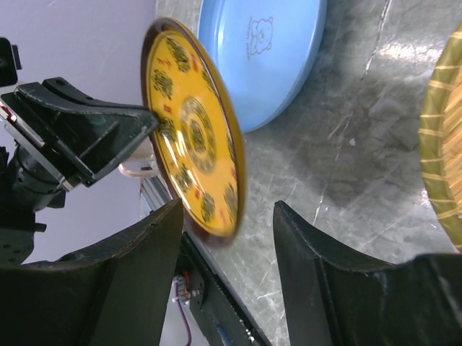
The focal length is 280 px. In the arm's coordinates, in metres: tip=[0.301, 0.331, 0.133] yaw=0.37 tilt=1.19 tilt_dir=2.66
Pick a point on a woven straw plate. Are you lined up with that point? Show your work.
Woven straw plate: at (440, 131)
Going straight down, the gripper lands at: (366, 187)
Offset right in the picture ≈ 0.061 m
Offset up in the picture ≈ 0.039 m
Picture right, in the arm's axes = (cos(yaw), sin(yaw)) = (cos(0.37), sin(0.37)) = (0.932, 0.362)
Picture up, in the arm's axes = (-sin(yaw), cos(yaw)) = (-0.362, 0.932)
Move = offset right * picture right + offset up * picture up = 0.061 * (0.932, 0.362) + 0.039 * (-0.362, 0.932) = (0.043, 0.058) m
New position = tip + move = (0.301, 0.331) + (0.043, 0.058) = (0.344, 0.389) m
Length of the move = sqrt(0.043^2 + 0.058^2) = 0.072 m
Lined up (within 0.02 m)? 0.072 >= 0.02, so no
